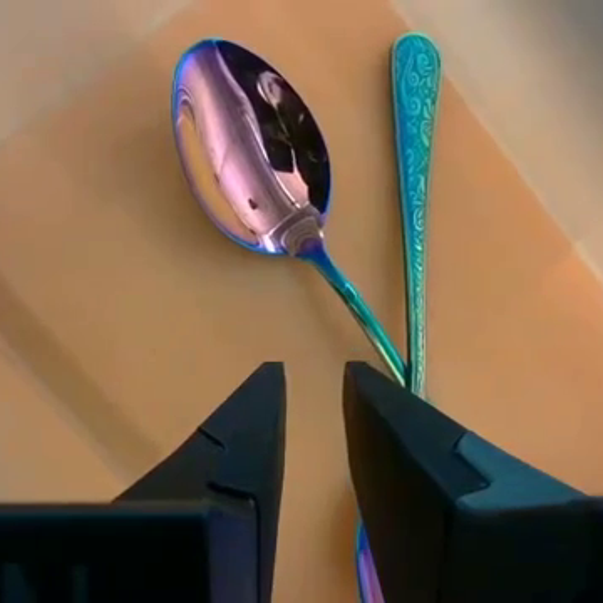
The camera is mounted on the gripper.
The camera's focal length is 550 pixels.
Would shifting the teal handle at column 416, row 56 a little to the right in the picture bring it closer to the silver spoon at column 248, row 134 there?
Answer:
No
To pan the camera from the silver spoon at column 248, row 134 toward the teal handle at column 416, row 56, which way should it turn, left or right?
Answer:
Right
